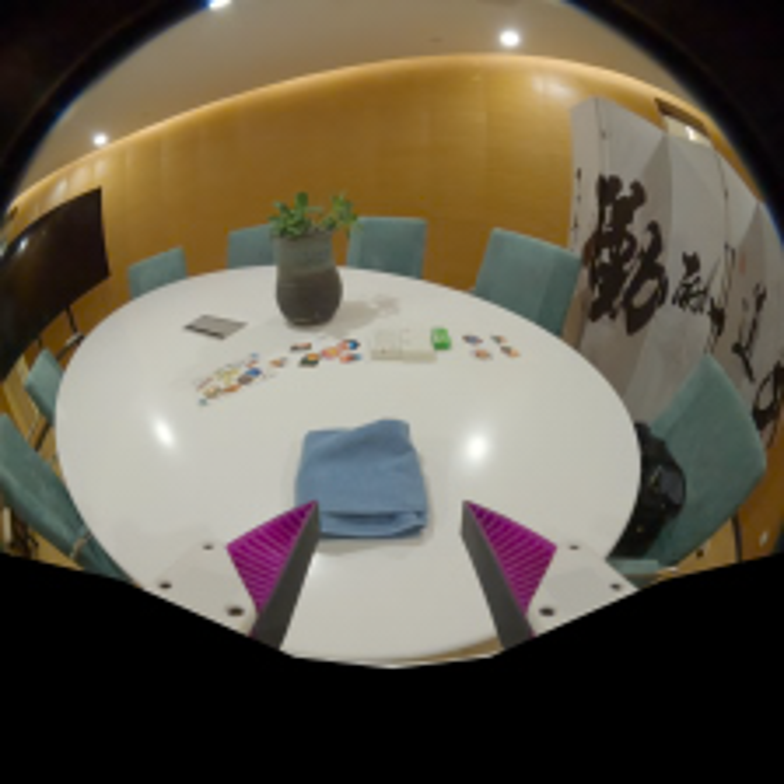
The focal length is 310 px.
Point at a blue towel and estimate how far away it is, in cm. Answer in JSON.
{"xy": [365, 484], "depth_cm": 41.3}
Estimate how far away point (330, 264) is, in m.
0.809
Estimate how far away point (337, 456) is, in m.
0.434
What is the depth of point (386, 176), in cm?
235.3
